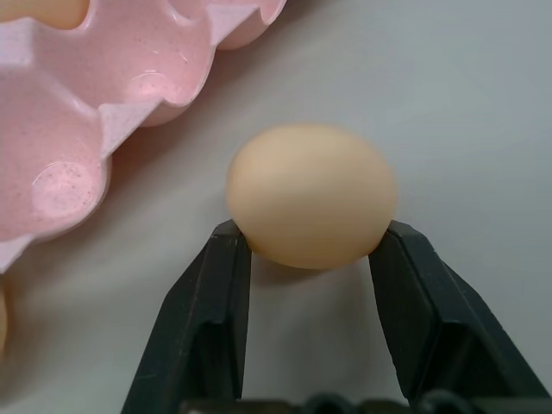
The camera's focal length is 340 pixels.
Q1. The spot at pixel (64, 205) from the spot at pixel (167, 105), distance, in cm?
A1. 4.5 cm

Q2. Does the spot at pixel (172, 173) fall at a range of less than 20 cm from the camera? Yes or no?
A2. Yes.

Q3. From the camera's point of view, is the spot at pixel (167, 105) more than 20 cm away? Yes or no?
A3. No.

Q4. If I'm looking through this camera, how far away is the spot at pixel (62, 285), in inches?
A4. Its depth is about 3.7 in.

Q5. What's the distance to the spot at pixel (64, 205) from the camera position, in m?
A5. Looks like 0.102 m.

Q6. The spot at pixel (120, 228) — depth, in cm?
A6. It's about 10.1 cm away.

